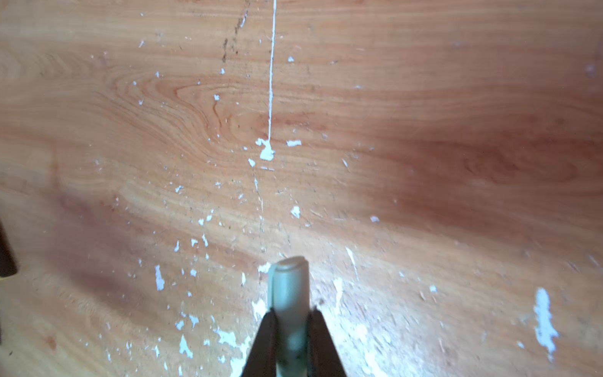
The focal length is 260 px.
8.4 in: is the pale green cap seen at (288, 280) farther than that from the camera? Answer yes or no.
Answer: No.
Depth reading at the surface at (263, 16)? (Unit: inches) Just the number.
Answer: 6.9
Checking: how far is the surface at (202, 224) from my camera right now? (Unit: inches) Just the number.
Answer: 7.9
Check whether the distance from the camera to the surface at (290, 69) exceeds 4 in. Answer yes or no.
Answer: Yes.
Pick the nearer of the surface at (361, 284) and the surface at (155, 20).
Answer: surface at (361, 284)
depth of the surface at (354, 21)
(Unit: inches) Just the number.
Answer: 6.2
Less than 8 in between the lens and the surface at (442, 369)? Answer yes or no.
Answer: Yes.
